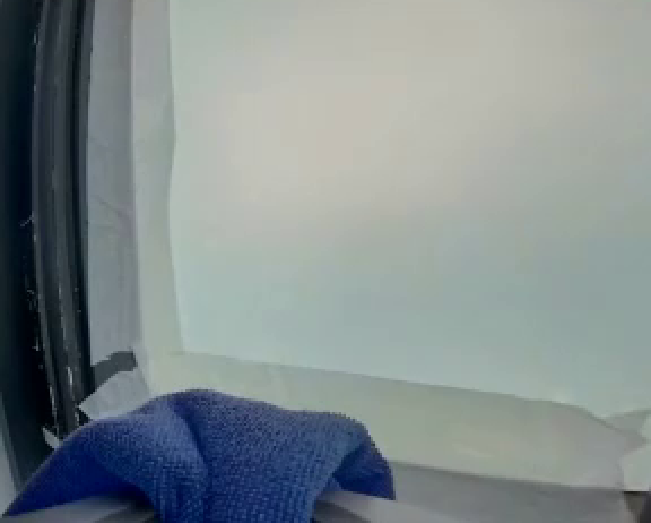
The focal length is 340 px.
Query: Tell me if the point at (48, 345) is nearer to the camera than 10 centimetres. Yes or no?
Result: No.
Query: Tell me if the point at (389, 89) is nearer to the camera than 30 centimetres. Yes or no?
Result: Yes.
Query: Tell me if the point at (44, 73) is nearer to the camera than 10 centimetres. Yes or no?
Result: No.
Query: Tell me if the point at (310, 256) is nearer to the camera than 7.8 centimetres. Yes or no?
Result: No.
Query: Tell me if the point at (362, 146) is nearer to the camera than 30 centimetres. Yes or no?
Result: Yes.
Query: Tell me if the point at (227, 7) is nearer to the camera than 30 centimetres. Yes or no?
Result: Yes.
